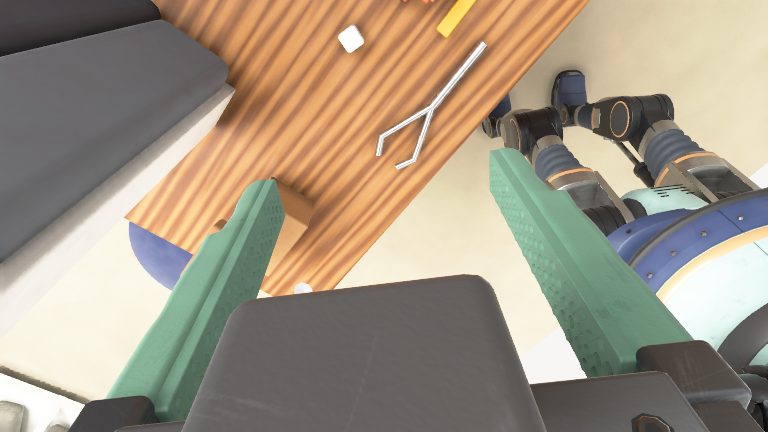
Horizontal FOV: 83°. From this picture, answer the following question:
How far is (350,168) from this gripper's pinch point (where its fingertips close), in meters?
0.601

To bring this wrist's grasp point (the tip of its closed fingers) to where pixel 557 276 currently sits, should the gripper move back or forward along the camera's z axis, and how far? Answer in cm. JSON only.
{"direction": "back", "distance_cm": 6.5}

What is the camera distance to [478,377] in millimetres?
38

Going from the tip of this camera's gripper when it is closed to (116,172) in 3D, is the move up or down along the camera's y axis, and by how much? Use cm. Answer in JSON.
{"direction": "up", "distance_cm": 2.7}

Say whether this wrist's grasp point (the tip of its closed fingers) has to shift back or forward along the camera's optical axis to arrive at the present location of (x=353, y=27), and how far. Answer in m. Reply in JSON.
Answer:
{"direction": "forward", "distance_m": 0.462}

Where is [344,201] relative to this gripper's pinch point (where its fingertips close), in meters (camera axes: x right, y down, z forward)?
(-0.072, -0.014, 0.625)

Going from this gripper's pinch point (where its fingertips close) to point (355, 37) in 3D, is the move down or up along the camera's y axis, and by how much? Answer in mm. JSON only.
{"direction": "up", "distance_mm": 249}

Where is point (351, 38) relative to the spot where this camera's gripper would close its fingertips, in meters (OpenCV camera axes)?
(-0.048, -0.248, 0.468)

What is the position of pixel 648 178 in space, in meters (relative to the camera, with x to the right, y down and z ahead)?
(0.636, -0.090, 1.043)

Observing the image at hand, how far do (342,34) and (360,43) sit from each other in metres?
0.029

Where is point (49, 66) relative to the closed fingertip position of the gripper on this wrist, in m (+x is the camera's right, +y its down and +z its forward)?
(-0.286, -0.115, 0.203)

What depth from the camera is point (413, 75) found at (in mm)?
685

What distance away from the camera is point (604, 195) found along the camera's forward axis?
85.5cm

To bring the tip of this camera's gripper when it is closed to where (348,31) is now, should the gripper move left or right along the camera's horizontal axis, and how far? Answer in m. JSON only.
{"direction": "left", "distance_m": 0.052}

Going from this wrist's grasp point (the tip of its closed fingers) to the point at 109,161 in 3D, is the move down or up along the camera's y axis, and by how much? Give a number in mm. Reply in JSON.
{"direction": "up", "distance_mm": 32}

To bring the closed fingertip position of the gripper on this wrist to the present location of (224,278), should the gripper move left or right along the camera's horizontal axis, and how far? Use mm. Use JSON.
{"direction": "left", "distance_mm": 41}

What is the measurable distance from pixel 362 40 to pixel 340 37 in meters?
0.032

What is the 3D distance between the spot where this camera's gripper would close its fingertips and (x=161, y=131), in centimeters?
38.0

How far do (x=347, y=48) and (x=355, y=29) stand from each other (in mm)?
29

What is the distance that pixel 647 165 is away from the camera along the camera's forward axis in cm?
100.5
